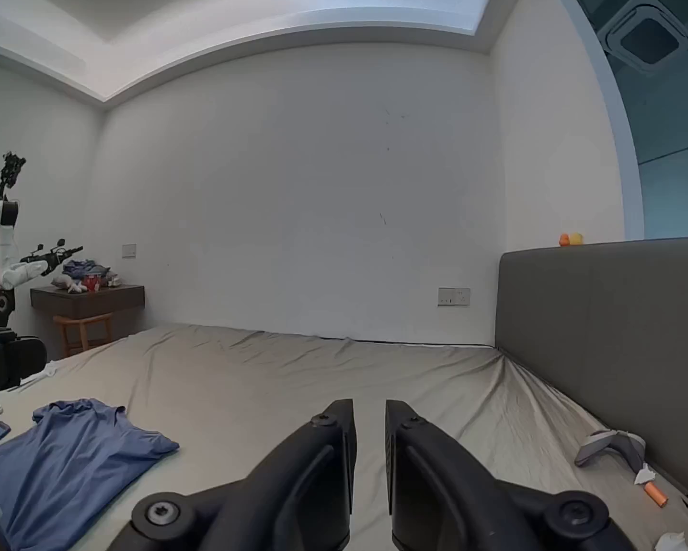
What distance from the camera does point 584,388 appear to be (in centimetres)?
52.5

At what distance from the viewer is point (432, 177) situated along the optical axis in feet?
4.386

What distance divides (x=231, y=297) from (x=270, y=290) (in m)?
0.257

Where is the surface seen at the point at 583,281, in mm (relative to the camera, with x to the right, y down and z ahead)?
(709, 9, 597)

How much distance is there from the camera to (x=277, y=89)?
4.701 ft

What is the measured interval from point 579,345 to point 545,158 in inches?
31.06

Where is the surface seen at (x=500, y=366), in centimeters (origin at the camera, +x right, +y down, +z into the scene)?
(65.1, 38.0, 96.7)

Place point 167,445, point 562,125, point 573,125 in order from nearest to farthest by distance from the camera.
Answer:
point 167,445 < point 573,125 < point 562,125

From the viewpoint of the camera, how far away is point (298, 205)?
4.710ft

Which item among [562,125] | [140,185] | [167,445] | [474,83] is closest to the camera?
[167,445]

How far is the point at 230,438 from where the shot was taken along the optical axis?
53.5cm

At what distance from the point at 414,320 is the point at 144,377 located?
1257mm

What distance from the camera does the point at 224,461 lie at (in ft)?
1.471

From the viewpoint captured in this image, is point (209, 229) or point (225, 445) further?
point (209, 229)

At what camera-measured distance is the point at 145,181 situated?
157.8 centimetres

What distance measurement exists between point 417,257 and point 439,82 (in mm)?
1092

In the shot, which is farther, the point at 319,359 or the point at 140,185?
the point at 140,185

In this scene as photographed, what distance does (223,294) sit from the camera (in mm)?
1511

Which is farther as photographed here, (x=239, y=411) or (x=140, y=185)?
(x=140, y=185)

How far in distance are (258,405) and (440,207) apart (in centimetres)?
122.4

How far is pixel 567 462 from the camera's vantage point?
35.0 centimetres

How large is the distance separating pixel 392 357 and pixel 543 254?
2.497 feet

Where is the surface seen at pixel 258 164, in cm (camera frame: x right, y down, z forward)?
(-50.7, -64.2, 146.0)
